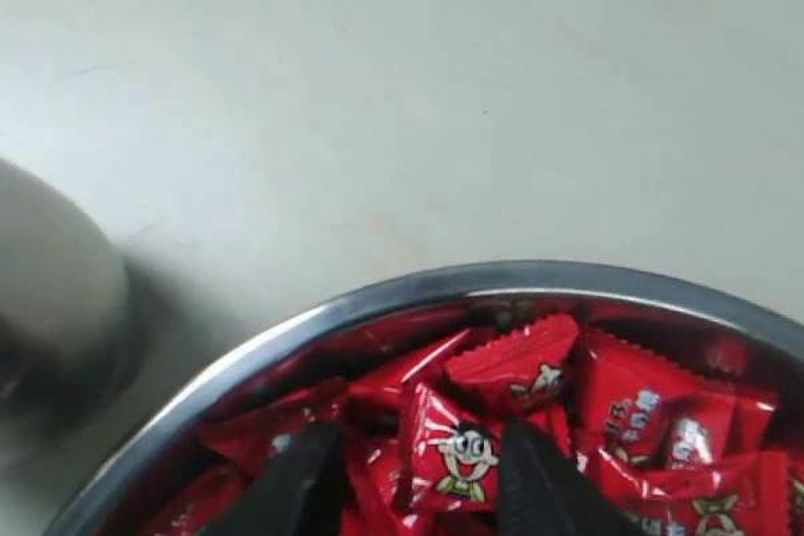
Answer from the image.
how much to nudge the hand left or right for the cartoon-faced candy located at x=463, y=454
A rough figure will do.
1 cm to the right.
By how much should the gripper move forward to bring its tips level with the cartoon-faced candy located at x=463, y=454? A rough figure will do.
2 cm.
